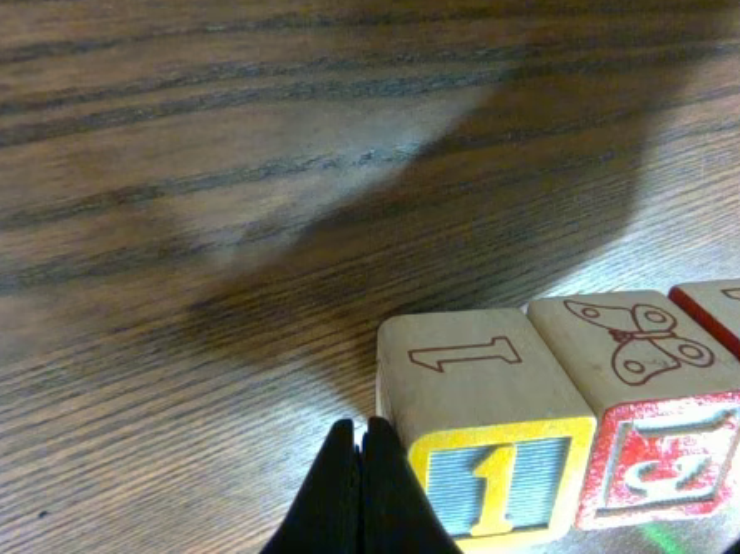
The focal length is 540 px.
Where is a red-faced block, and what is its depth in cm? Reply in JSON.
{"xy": [677, 398], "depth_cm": 8.2}
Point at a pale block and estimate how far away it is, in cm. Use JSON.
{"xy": [483, 403], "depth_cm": 8.3}
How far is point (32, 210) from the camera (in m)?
0.07
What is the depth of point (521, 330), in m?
0.10
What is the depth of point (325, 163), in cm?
8.7
